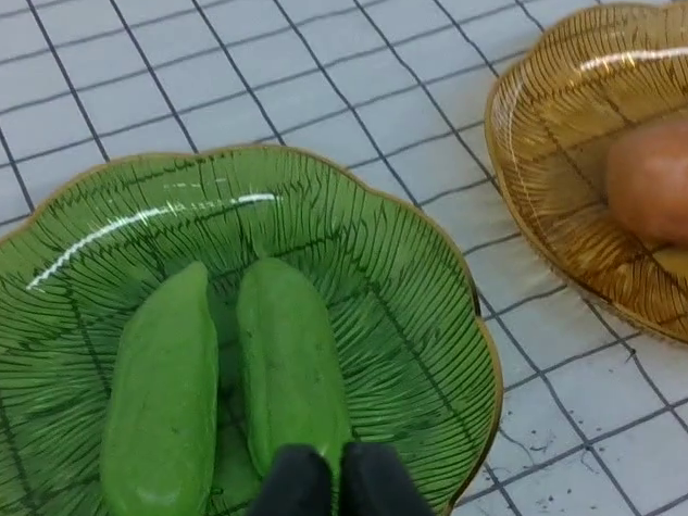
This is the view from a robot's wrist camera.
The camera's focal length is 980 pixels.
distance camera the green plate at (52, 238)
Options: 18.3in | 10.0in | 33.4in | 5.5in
18.3in
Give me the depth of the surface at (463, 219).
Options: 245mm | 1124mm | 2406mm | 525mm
525mm
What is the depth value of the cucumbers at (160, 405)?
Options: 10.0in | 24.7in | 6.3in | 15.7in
15.7in
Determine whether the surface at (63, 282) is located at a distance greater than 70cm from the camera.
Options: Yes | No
No
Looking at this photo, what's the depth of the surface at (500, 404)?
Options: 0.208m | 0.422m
0.422m
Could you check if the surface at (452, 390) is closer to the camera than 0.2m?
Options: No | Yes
No
